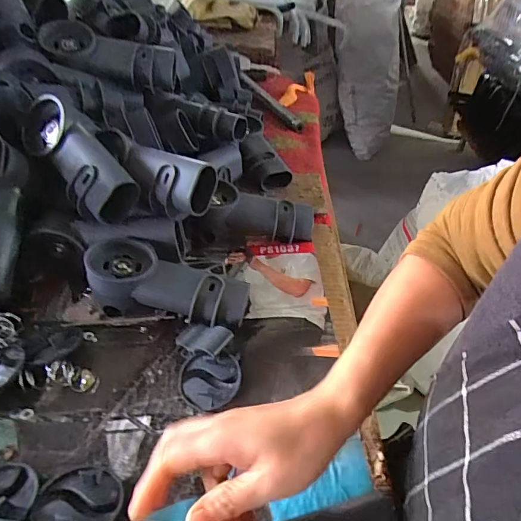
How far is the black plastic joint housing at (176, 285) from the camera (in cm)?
42.7
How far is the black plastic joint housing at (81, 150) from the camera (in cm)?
43.4
